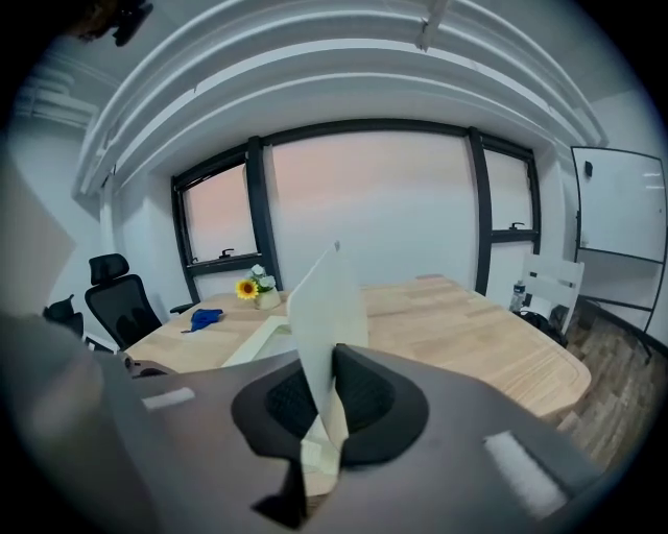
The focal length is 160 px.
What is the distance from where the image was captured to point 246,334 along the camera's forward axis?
0.459 m

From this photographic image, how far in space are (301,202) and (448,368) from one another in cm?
112.4

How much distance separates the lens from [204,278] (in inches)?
45.98

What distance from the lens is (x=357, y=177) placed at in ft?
3.198

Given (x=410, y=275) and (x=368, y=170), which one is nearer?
(x=368, y=170)

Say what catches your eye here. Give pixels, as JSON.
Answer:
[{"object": "thin lid", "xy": [326, 304]}]

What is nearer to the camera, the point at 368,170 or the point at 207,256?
the point at 368,170

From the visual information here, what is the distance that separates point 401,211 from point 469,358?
3.203ft

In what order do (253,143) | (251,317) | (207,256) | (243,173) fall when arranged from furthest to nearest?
(207,256) > (243,173) > (253,143) > (251,317)

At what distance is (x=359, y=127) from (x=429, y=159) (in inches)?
21.49

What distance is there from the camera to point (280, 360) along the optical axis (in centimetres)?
8.1

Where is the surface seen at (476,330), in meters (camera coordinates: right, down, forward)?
(0.383, 0.170, 0.323)

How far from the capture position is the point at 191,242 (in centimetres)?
111.7

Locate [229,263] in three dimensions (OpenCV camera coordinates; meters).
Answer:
(-0.828, -0.032, 1.096)

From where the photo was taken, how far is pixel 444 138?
2.784ft

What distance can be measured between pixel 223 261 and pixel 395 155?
4.942ft

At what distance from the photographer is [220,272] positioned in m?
1.148

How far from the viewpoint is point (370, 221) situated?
1040 mm
